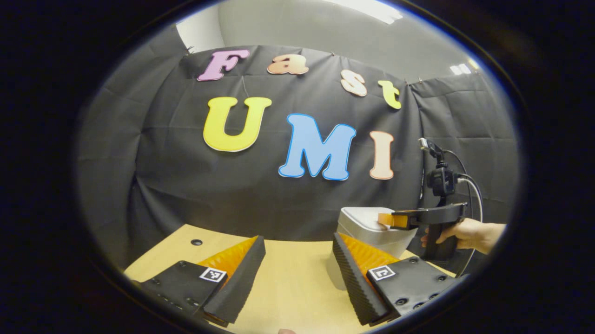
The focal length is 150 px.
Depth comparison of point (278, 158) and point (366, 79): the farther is point (366, 79).
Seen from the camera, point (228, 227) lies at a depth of 0.684 metres.
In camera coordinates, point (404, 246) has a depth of 0.330 metres.
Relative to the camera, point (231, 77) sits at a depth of 0.635 metres.
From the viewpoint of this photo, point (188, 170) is 0.619 metres away.
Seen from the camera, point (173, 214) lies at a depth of 0.612 metres.
